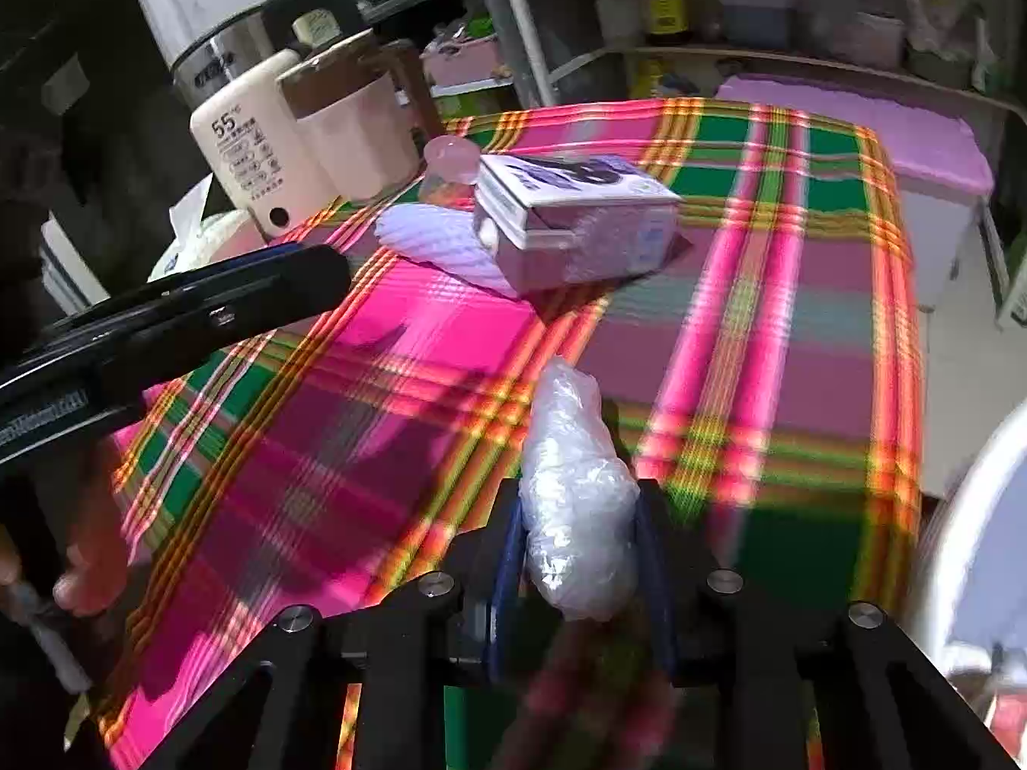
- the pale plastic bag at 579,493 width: 0.028 metres
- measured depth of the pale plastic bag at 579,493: 0.105 metres
